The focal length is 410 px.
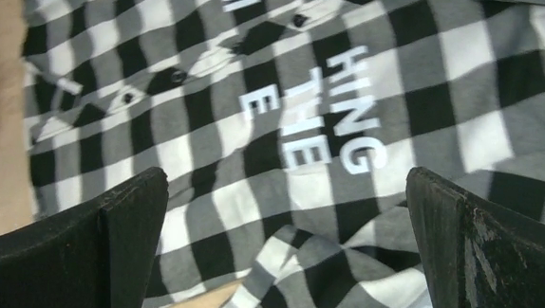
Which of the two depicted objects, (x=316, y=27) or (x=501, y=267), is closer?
(x=501, y=267)

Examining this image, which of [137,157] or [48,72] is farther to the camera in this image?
[48,72]

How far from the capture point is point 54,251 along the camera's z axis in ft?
0.267

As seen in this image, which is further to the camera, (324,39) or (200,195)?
(200,195)

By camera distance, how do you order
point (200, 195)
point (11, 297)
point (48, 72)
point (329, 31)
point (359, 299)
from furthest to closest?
point (48, 72)
point (200, 195)
point (329, 31)
point (359, 299)
point (11, 297)

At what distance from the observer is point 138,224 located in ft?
0.404

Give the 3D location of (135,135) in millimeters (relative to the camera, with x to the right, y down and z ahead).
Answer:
(-145, -20, 442)

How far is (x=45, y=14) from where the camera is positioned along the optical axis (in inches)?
20.57

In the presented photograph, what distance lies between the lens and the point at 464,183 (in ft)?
0.974

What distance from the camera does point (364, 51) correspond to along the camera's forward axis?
335 mm

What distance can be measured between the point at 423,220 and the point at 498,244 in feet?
0.150

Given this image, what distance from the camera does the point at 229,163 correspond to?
14.78 inches

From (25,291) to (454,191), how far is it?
10.1 cm

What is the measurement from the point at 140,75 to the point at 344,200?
26.2 cm

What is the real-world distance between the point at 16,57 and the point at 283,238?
0.462m

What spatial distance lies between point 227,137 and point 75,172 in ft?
0.665

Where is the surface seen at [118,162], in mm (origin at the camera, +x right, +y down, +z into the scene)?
(-165, 9, 450)

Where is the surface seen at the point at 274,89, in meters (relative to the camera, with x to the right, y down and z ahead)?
(0.002, -0.059, 0.375)

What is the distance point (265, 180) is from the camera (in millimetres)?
357

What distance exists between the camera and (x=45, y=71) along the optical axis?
1.692ft

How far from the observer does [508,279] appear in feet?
0.263

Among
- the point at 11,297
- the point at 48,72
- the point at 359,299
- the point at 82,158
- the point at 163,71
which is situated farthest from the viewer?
the point at 48,72

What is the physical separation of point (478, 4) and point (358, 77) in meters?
0.105
